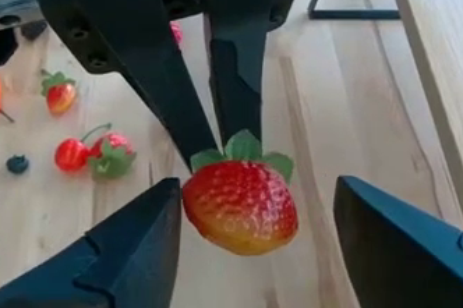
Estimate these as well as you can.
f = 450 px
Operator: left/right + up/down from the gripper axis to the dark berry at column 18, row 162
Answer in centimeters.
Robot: Move the gripper 16.5cm left and 9.0cm down.
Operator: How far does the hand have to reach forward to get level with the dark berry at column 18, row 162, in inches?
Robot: 8.5in ahead.
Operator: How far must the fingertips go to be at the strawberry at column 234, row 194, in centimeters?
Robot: The strawberry at column 234, row 194 is 1.2cm away.
